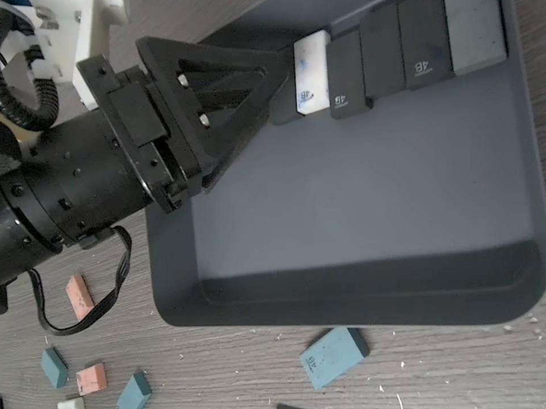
Question: At what distance from the camera does the surface at (61, 214) appear in cm? Leave out the unit.
Answer: 20.0

Question: the surface at (68, 374) vs the surface at (491, 118), which is further away
Answer: surface at (68, 374)

Question: How far are the surface at (437, 202) and the surface at (491, 118) from each other in cm? Leave out the unit.
Answer: 4.9

